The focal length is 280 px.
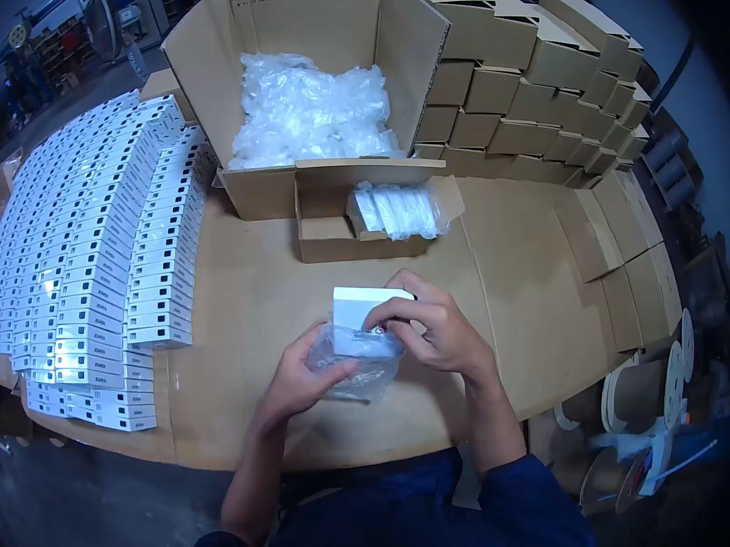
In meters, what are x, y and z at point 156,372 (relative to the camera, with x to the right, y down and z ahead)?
(-0.365, 0.180, 0.380)

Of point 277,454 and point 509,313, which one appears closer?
point 277,454

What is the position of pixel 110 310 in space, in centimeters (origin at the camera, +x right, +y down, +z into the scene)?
(-37.2, 5.6, 29.0)

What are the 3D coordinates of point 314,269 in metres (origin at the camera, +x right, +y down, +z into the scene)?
(-0.087, -0.007, 0.481)

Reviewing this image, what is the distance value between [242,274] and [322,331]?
0.221 metres

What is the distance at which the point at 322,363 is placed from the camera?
33.8 cm

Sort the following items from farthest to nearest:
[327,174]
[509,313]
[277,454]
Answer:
[509,313]
[327,174]
[277,454]

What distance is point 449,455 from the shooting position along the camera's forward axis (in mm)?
443

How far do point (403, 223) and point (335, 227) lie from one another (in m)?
0.138

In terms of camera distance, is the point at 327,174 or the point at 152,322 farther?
the point at 327,174

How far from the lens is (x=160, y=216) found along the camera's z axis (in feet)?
1.277

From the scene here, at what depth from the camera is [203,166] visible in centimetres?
46.9

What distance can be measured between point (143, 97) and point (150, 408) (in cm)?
61.6

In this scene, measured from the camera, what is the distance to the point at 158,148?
42.0cm

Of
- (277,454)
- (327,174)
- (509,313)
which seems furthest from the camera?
(509,313)

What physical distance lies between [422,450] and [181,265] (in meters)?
0.515

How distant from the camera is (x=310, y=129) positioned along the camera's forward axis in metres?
0.468

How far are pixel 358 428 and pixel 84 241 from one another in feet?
1.737

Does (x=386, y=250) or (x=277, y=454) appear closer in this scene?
(x=277, y=454)

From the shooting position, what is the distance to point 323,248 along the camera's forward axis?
485mm

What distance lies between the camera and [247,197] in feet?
1.417

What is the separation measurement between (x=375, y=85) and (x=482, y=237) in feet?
1.216

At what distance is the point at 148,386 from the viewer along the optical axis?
1.160 ft
